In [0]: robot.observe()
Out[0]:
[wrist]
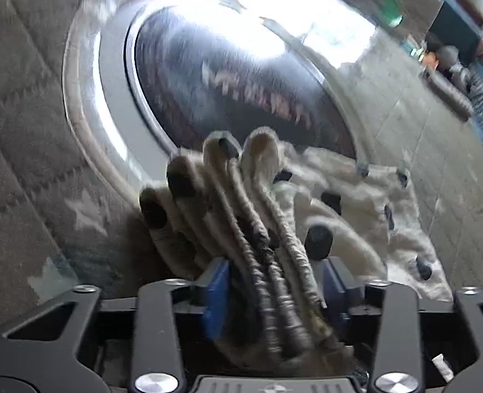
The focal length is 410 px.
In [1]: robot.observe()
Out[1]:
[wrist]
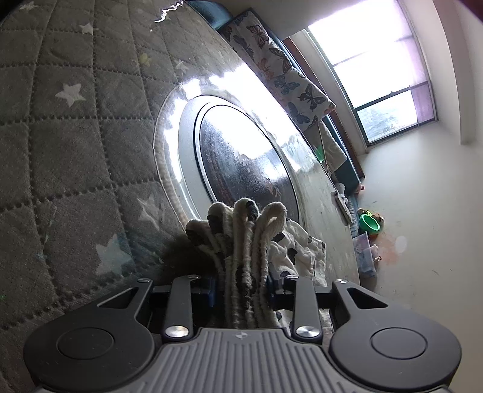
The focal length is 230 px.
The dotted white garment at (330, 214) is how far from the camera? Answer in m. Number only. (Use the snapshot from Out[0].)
0.255
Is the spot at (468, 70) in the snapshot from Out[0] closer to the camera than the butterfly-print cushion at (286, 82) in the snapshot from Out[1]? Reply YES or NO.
NO
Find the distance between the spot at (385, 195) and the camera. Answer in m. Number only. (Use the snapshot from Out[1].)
2.357
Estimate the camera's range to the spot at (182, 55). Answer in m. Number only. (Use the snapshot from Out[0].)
0.299
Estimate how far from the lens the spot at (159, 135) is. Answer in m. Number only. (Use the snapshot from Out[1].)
0.170
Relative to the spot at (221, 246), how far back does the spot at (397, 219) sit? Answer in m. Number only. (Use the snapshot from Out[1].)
1.974
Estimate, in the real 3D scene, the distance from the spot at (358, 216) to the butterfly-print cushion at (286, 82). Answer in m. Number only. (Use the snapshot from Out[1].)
1.634
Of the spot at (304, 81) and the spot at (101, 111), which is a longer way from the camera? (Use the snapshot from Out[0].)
spot at (304, 81)
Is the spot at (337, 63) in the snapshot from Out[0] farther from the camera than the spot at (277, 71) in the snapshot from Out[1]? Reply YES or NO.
NO
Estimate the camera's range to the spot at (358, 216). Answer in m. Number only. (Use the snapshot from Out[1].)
2.314
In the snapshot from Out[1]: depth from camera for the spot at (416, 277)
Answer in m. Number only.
1.649
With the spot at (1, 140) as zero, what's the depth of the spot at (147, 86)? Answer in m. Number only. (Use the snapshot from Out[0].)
0.084
